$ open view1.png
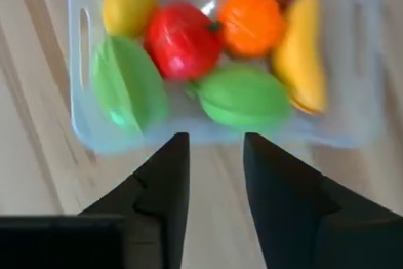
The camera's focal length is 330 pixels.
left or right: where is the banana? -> right
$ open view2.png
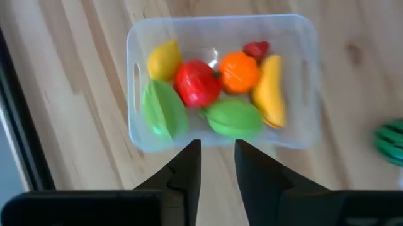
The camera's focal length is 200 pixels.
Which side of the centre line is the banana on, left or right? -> right
